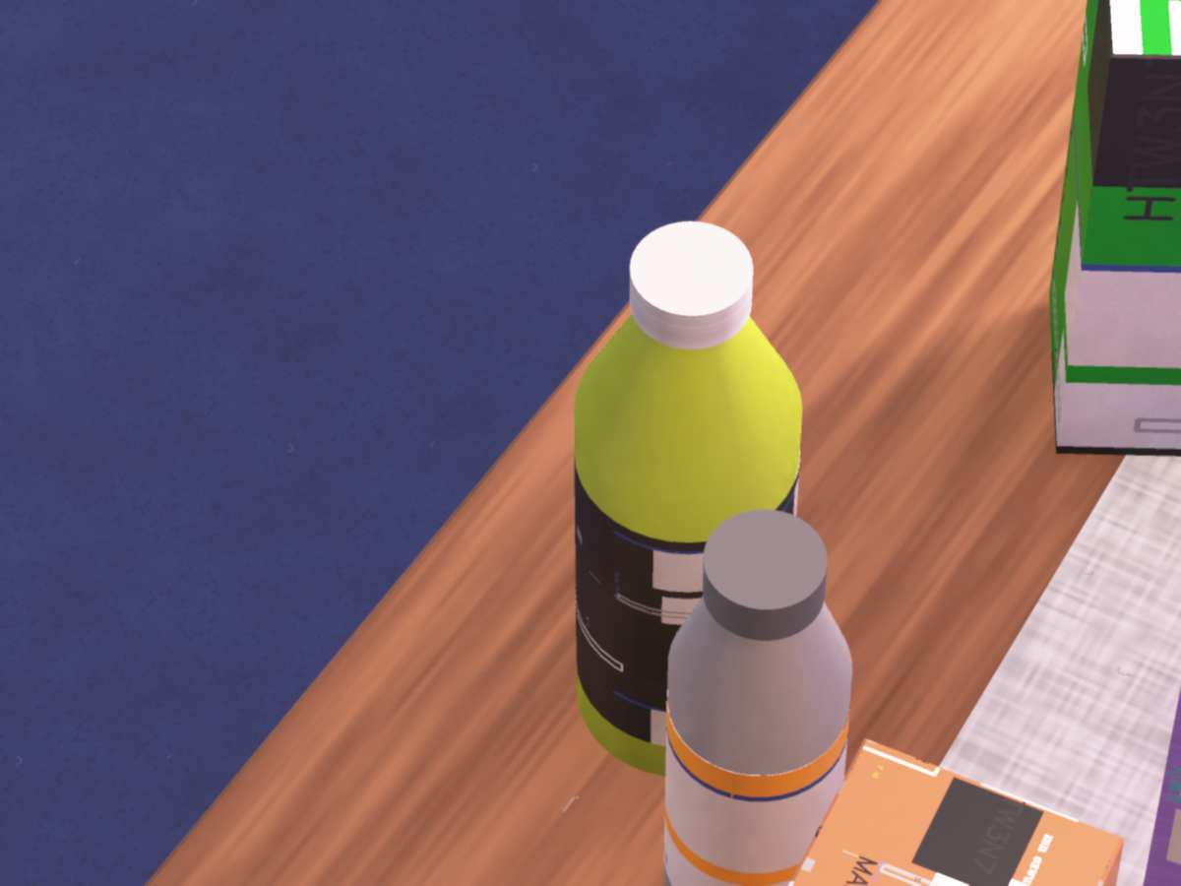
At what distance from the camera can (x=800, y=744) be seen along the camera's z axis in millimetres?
1042

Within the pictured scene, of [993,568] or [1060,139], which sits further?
[1060,139]

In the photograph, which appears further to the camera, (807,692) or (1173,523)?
(1173,523)

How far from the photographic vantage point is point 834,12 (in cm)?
226.8

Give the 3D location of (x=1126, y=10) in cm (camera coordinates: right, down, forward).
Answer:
(14.0, -11.3, 109.6)

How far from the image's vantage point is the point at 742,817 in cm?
106.5

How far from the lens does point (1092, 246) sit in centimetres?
114.6

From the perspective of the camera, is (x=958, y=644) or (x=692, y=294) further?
(x=958, y=644)

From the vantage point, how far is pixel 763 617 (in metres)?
1.010

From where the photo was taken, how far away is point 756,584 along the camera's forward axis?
101.2cm

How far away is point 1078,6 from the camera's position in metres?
1.332

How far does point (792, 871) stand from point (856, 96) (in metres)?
0.311

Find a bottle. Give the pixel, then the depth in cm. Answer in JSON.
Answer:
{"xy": [754, 708], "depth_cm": 103.2}

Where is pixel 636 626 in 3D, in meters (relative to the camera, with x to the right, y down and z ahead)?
(0.012, 0.048, 1.103)

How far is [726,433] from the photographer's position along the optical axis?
1048mm

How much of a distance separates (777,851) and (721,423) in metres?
0.115

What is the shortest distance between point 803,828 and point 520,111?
1185 mm

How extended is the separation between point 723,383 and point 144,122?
1.219 meters
